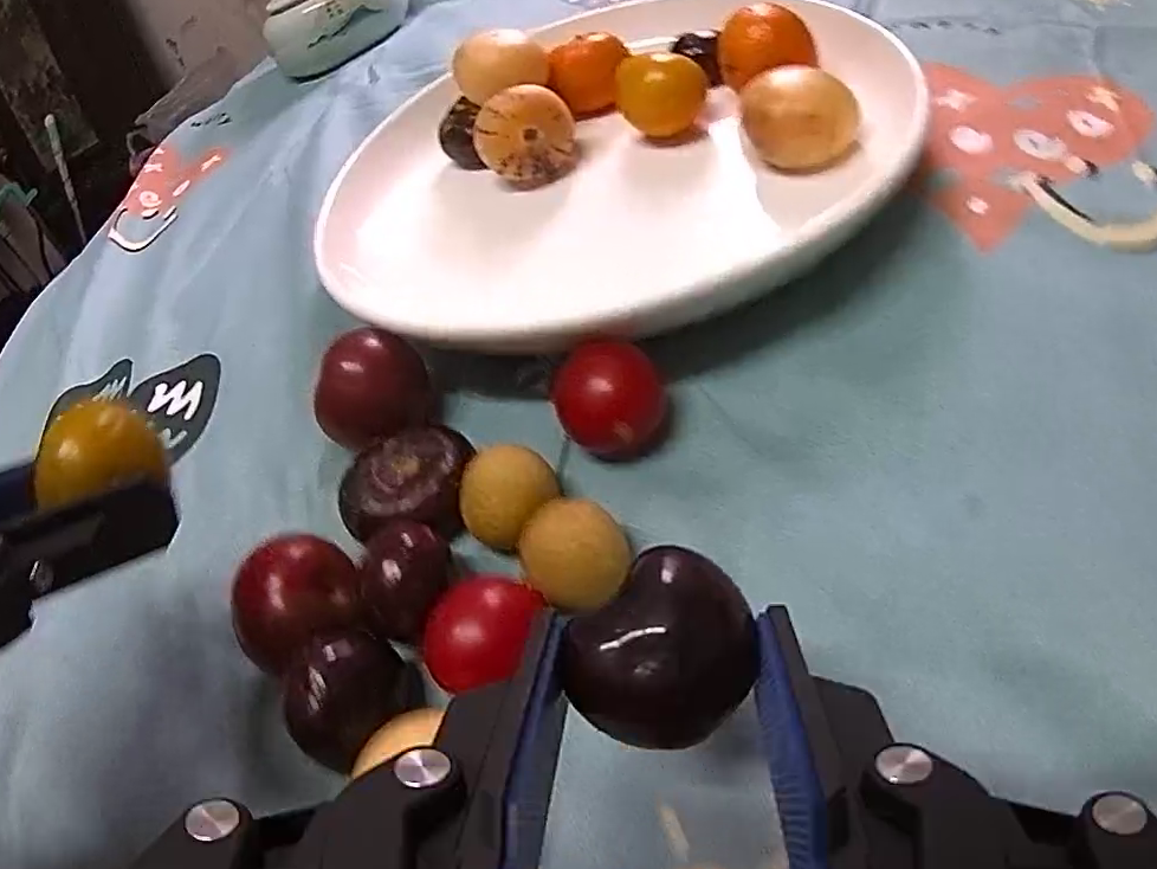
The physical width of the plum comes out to 32 mm.
